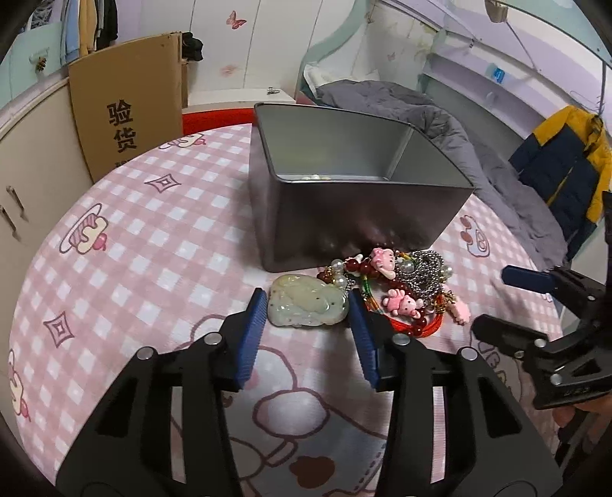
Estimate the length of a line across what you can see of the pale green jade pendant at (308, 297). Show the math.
Actual size: about 2.8 cm
Edges: (307, 326), (309, 275)
Size in pixels = sqrt((309 - 307)^2 + (326 - 275)^2) = 51 px
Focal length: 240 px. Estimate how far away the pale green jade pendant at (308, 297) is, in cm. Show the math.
Distance from the camera = focal length * actual size / size in pixels = 240 * 2.8 / 51 = 13.2 cm
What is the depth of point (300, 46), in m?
1.200
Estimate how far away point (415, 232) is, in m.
0.152
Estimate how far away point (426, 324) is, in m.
0.131
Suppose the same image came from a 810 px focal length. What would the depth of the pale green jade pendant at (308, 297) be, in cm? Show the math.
Distance from the camera = focal length * actual size / size in pixels = 810 * 2.8 / 51 = 44.5 cm
